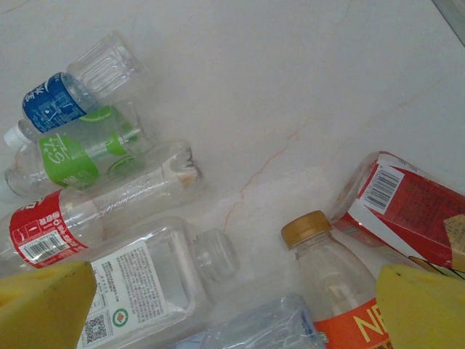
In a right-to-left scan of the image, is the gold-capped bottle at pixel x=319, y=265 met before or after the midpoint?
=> before
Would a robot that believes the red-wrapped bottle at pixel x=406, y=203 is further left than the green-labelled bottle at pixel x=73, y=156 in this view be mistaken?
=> yes
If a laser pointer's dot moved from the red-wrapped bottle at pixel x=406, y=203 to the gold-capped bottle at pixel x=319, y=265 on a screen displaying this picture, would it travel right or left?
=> left
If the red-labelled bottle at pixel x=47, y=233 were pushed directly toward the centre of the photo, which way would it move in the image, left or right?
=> right
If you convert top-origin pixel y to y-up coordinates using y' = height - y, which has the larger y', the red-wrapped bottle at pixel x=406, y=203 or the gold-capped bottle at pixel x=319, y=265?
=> the red-wrapped bottle
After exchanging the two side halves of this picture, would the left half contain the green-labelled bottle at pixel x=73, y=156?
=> no
